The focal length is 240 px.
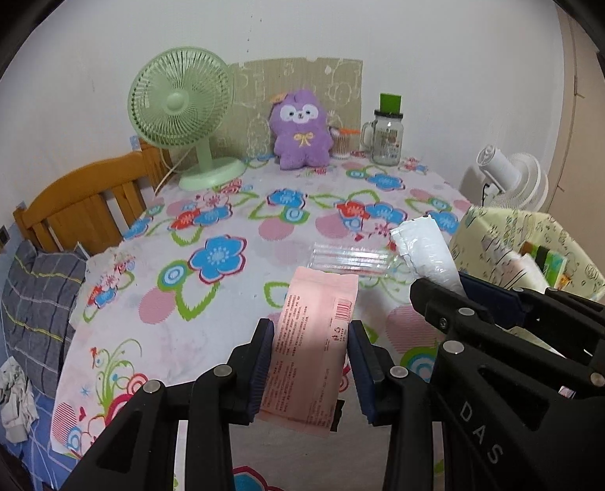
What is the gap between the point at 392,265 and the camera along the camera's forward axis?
0.932 ft

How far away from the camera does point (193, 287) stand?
0.271 metres

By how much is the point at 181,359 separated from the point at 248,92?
62.1 cm

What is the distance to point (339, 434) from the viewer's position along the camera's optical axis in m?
0.141

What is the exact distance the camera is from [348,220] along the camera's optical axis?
363 mm

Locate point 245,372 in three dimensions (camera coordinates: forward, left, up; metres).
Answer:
(0.075, 0.020, -0.044)

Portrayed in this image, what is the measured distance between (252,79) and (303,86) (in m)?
0.136

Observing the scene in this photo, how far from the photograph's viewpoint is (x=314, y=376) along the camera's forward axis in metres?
0.101

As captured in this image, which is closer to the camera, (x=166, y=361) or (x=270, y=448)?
(x=270, y=448)

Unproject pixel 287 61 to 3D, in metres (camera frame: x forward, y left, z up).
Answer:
(0.495, 0.041, 0.483)

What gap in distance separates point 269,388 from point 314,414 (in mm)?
25

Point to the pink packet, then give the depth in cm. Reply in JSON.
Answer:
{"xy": [312, 342], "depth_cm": 11.2}

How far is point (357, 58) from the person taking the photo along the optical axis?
49.8 centimetres

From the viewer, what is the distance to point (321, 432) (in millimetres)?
88

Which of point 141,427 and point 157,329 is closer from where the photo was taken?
point 141,427

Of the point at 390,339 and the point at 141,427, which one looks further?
the point at 390,339

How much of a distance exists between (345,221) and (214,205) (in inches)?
9.69

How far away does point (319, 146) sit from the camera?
0.526m
